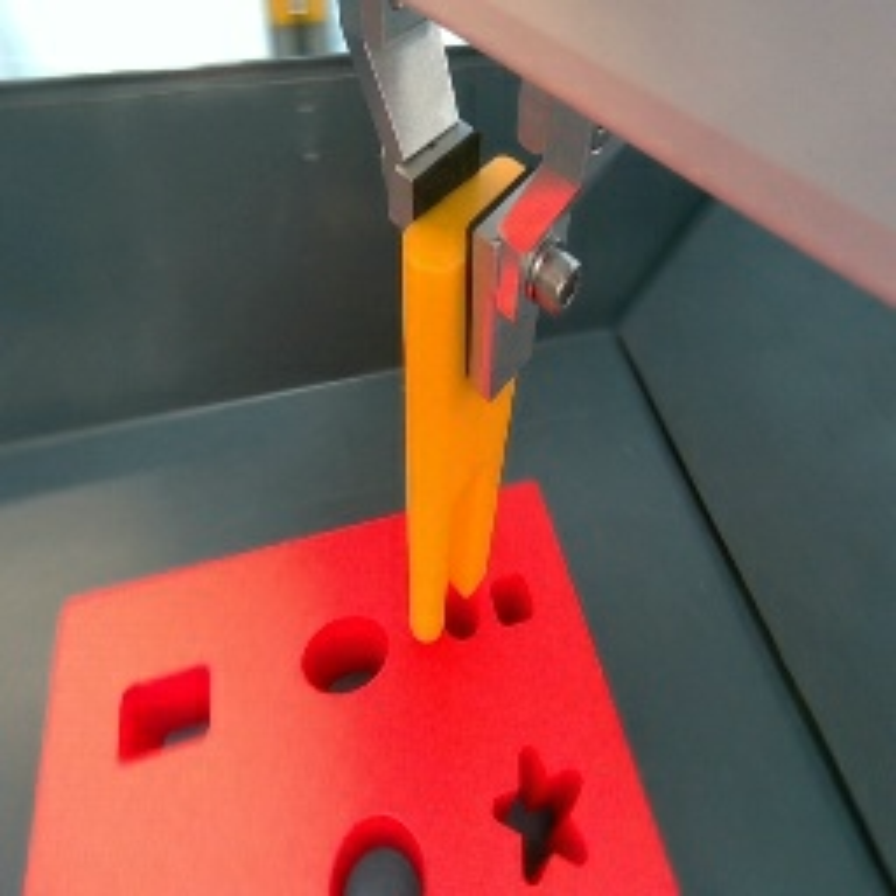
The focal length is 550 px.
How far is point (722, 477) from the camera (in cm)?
33.6
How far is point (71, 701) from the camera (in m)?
0.221
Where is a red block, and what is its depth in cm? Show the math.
Position in the image: (267, 719)
Edge pixels: (54, 691), (607, 691)
Apparent size = 607 - 54 = 553 px
Physical size ≈ 23.3 cm
Distance from the camera = focal length · physical size / apparent size = 550 · 23.3 / 553 = 23.2 cm
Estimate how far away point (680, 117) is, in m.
0.068
